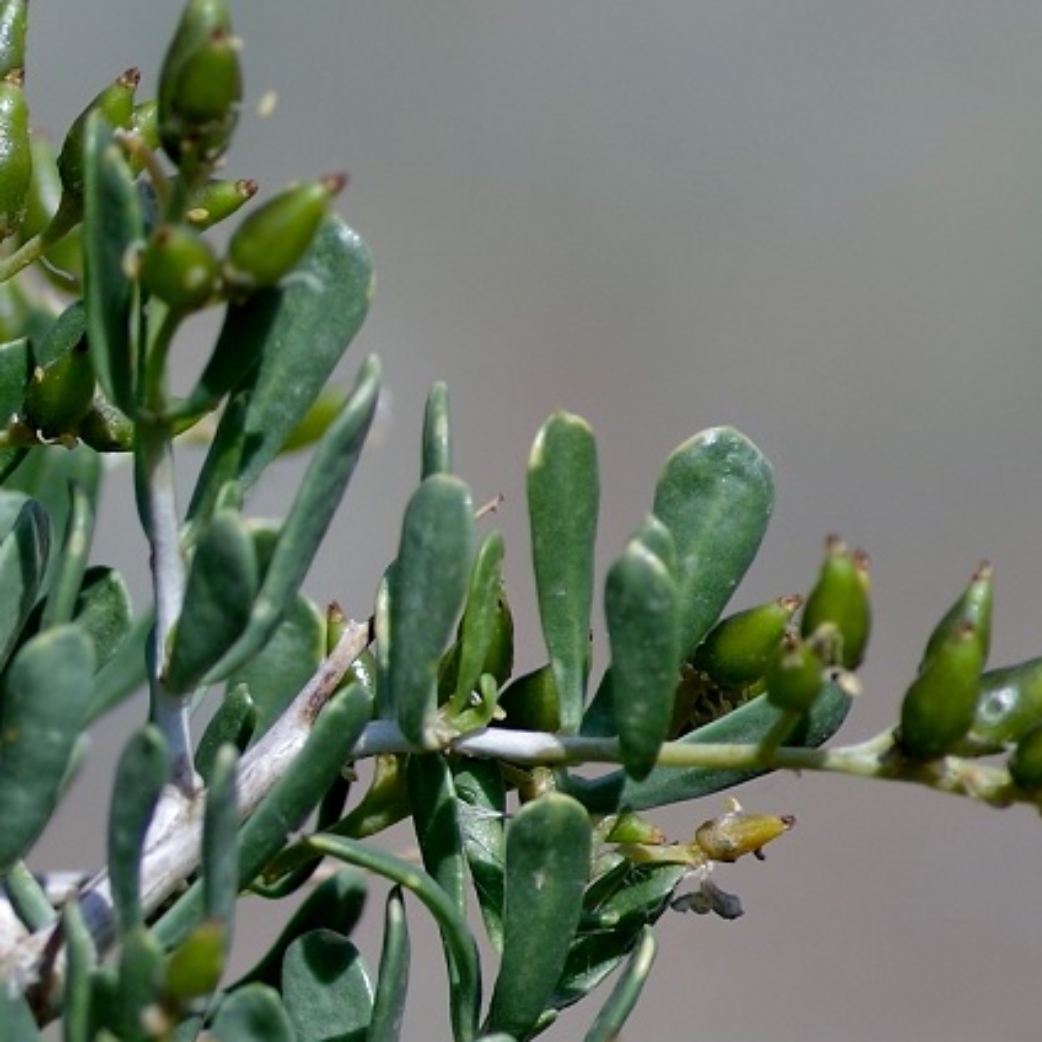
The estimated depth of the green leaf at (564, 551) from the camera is 20 cm.
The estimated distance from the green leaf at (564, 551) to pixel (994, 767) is 3 cm.
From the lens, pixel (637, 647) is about 19 cm away.
